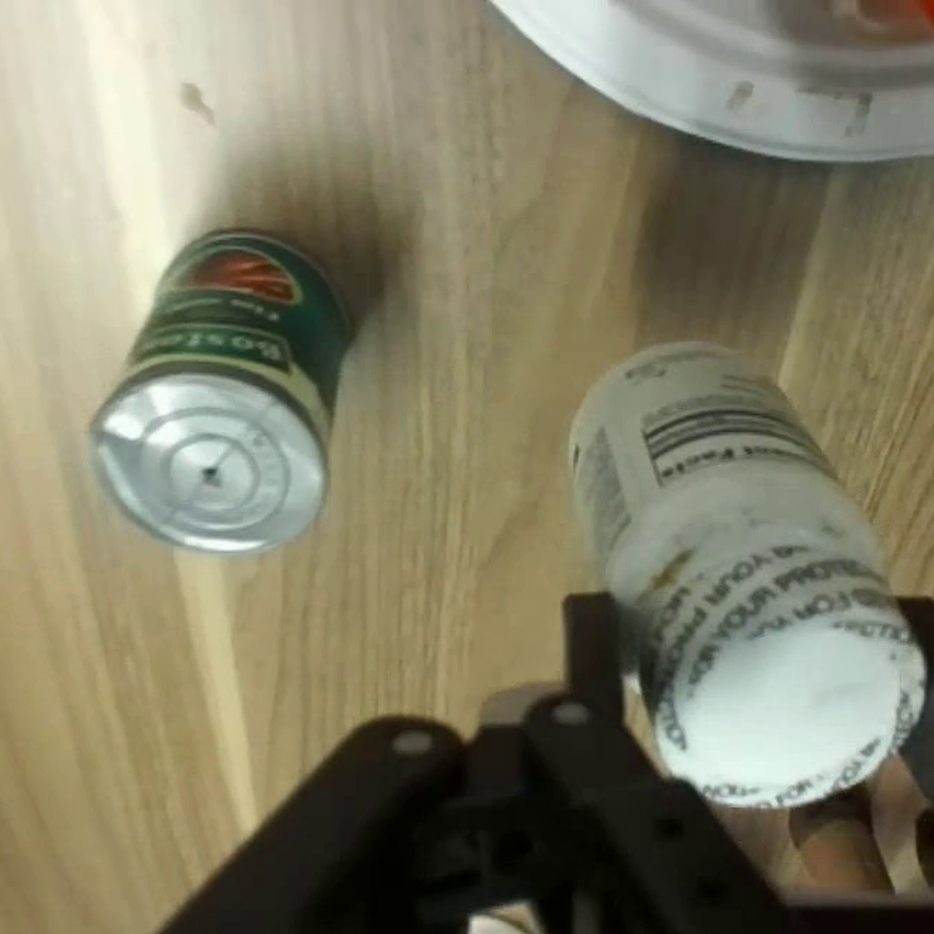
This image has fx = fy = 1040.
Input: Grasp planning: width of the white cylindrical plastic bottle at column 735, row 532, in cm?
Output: Approximately 4.2cm.
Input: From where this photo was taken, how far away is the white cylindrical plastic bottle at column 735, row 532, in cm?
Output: Approximately 15.4cm.
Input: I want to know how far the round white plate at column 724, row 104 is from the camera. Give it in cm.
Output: Approximately 21.3cm.
